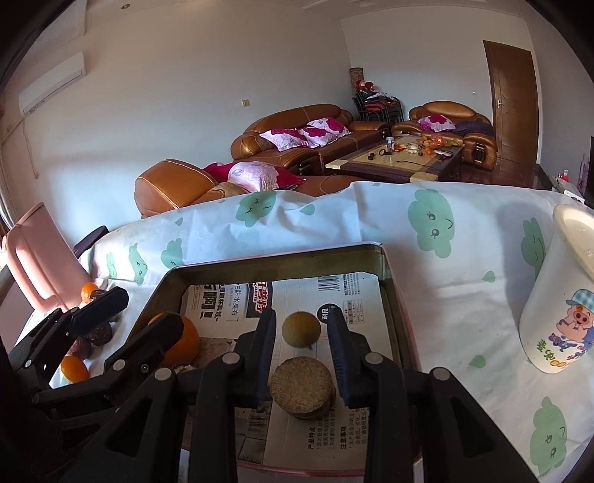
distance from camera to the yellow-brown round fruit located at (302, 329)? 14.5 cm
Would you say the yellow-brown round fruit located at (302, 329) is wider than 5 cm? No
